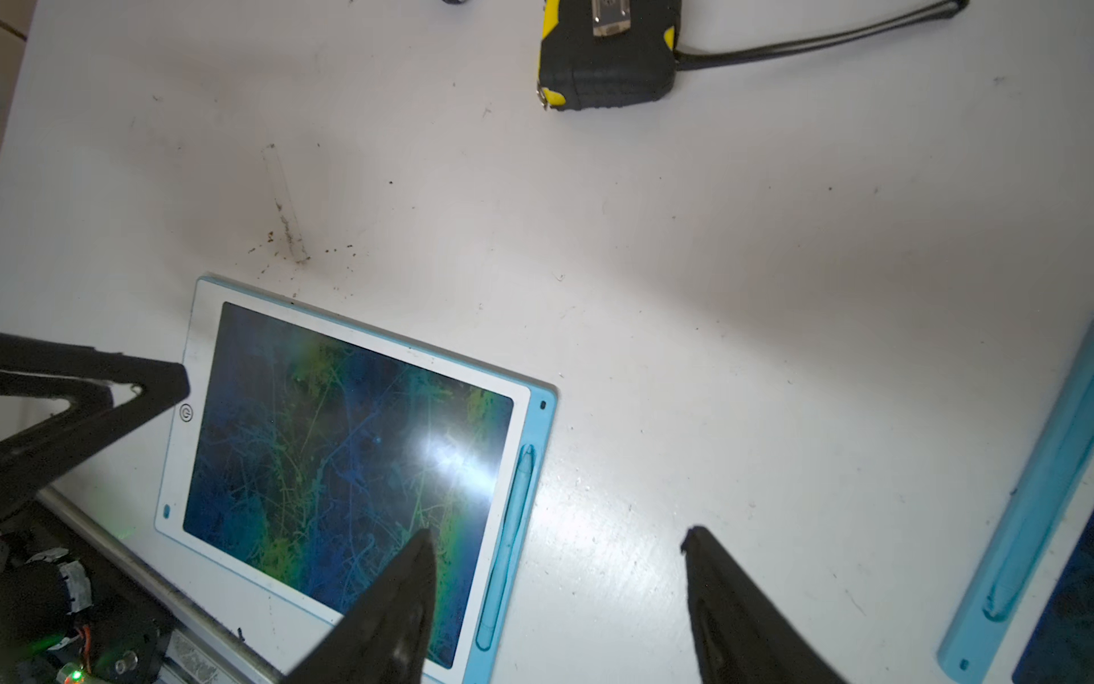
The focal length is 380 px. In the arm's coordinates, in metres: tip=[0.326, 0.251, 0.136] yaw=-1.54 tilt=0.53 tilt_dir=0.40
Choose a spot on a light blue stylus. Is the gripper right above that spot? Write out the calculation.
Light blue stylus: pixel (510, 532)
Where the gripper would land: (598, 437)
Gap right in the picture ≈ -0.052 m
Gap up in the picture ≈ -0.056 m
Picture right, in the arm's axes = (cos(yaw), sin(yaw)) = (cos(-1.54), sin(-1.54)) = (0.031, -1.000)
Picture up, in the arm's axes = (-sin(yaw), cos(yaw)) = (1.000, 0.031)
Move = gap right × picture right + gap up × picture up = -0.052 × (0.031, -1.000) + (-0.056) × (1.000, 0.031) = (-0.058, 0.050) m
Target = tip + move = (0.326, 0.251) + (-0.058, 0.050) = (0.268, 0.301) m
Length of the move = √((-0.058)² + 0.050²) = 0.077 m
Lined up (within 0.02 m)? 0.077 ≥ 0.02, so no
